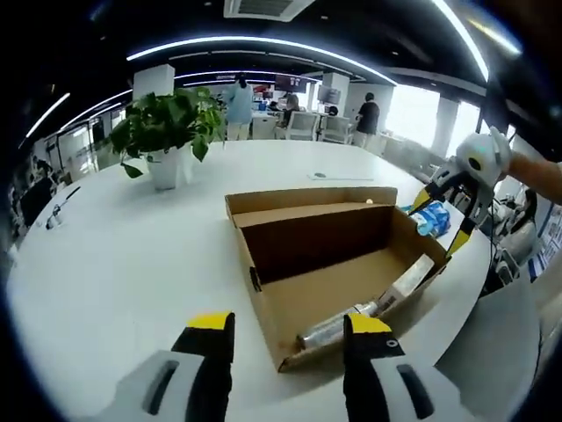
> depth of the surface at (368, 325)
8.9 cm
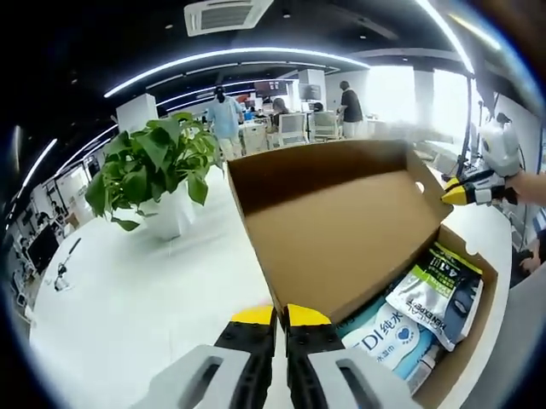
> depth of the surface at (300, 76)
441.8 cm
